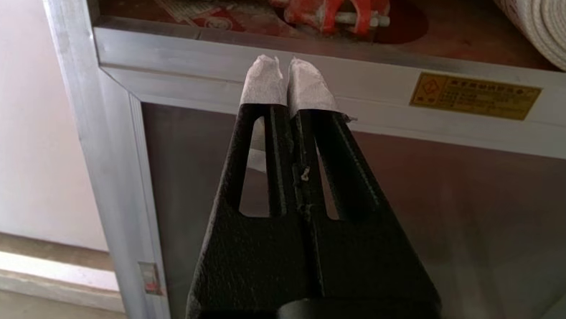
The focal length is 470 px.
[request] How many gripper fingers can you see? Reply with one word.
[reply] Two
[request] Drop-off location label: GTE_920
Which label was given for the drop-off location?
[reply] The drop-off location label is GTE_920.
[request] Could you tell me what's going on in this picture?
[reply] A gripper with two fingers reaches toward a metal-framed cabinet or counter with dark panels. A small label with printed writing is stuck to the frame, and a few items, including a roll of material, rest on the surface above. Part of a pale wall or panel shows on the left.
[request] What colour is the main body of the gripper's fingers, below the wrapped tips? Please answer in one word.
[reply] Black
